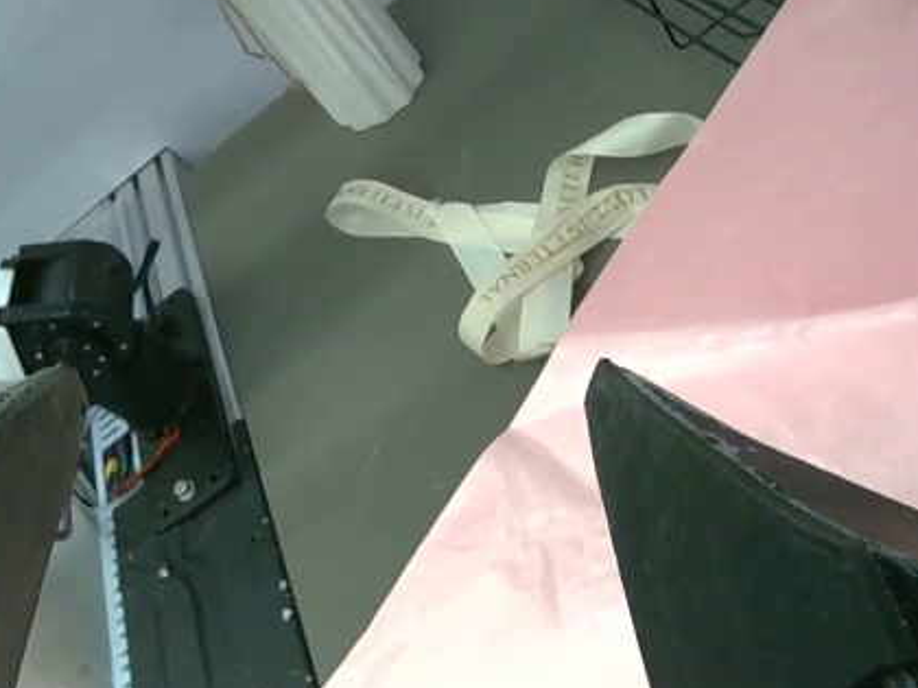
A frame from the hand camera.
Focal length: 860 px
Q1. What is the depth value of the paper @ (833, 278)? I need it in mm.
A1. ~361 millimetres

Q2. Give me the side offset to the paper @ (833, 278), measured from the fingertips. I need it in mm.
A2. 207 millimetres right

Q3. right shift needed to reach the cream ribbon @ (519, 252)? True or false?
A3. true

